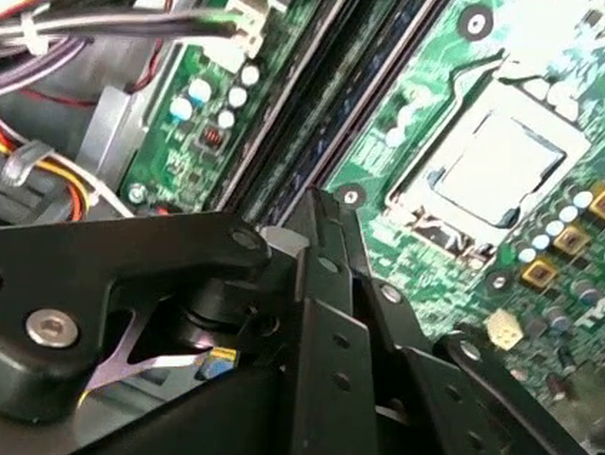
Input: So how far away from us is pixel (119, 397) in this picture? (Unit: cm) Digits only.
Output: 28.8
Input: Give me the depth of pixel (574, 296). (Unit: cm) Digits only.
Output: 24.6
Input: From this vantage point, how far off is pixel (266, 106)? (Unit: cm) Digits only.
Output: 19.5
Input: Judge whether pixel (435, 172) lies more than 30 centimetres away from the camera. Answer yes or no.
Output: no
